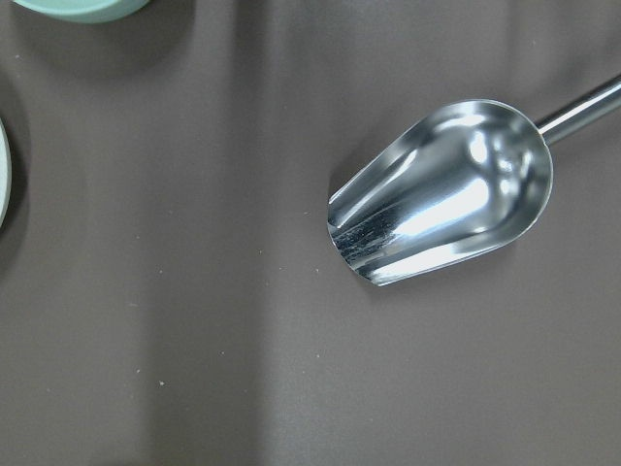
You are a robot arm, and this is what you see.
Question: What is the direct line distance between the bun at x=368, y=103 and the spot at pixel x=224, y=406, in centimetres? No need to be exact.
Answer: no bun in view

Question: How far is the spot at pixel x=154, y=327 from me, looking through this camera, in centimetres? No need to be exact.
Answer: 33 centimetres

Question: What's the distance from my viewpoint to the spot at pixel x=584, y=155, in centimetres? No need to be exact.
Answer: 32 centimetres

